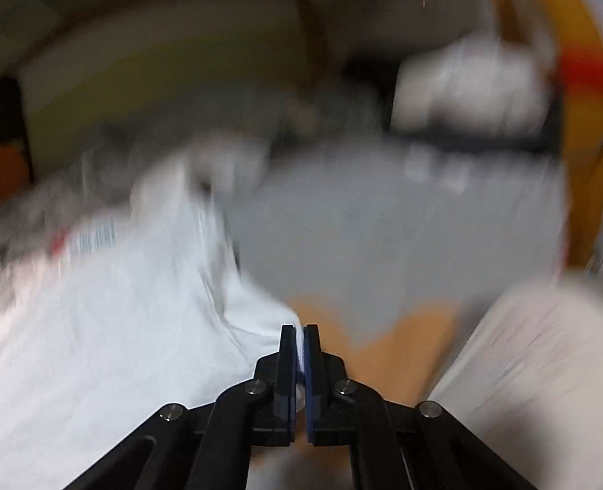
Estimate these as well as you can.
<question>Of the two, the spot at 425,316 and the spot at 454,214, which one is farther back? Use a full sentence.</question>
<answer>Checking the spot at 425,316 against the spot at 454,214, the farther from the camera turns out to be the spot at 454,214.</answer>
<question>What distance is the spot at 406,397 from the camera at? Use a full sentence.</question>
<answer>The estimated depth of the spot at 406,397 from the camera is 4.7 inches.</answer>
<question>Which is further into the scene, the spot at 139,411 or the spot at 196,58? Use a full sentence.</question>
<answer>As for the spot at 139,411 and the spot at 196,58, the farther away is the spot at 196,58.</answer>
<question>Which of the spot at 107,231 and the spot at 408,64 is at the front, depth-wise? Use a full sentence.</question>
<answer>Looking at the spot at 107,231 and the spot at 408,64, the camera sits closer to the spot at 107,231.</answer>
